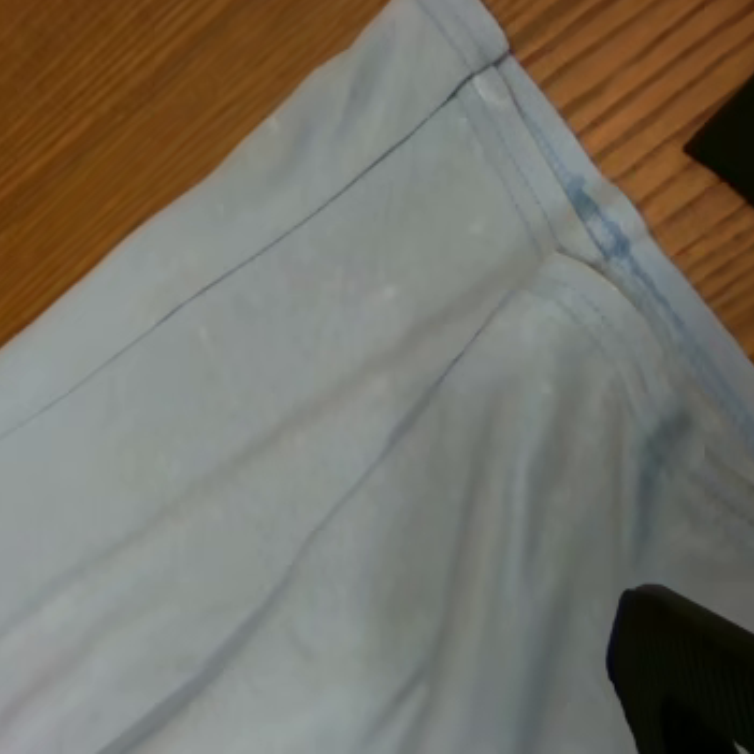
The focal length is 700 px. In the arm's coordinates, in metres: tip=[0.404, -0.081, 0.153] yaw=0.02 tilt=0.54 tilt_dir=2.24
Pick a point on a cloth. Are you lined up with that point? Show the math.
Cloth: at (385, 419)
Where the gripper would land: (442, 463)
Gap right in the image: about -0.021 m
Gap up in the image: about 0.014 m
Image right, in the arm's axes = (cos(yaw), sin(yaw)) = (cos(0.02), sin(0.02)) = (1.000, 0.020)
Image up, in the arm's axes = (-sin(yaw), cos(yaw)) = (-0.020, 1.000)
Move = gap right * image right + gap up * image up = -0.021 * (1.000, 0.020) + 0.014 * (-0.020, 1.000) = (-0.021, 0.014) m
Goal = tip + move = (0.404, -0.081) + (-0.021, 0.014) = (0.383, -0.067) m
Distance to move = sqrt((-0.021)^2 + 0.014^2) = 0.025 m
Lined up (within 0.02 m)? 0.025 >= 0.02, so no
